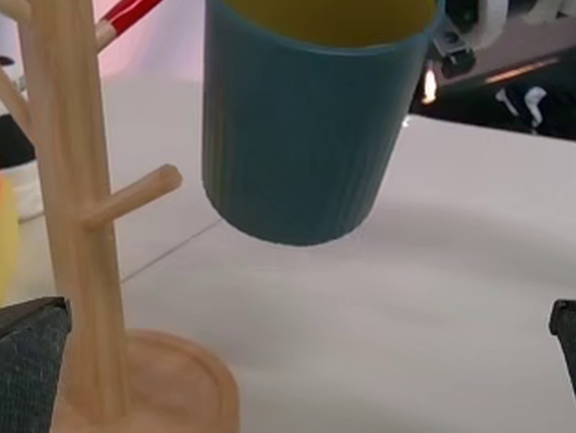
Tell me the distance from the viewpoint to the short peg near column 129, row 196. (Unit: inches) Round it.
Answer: The depth is 10in.
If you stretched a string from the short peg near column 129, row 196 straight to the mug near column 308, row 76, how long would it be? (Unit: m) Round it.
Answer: 0.07m or so.
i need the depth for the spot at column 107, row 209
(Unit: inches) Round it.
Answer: 10in.
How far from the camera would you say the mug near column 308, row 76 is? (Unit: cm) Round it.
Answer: Roughly 24cm from the viewpoint.
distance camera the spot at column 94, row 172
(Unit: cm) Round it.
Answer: Roughly 26cm.
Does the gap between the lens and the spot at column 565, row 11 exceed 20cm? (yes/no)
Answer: Yes.
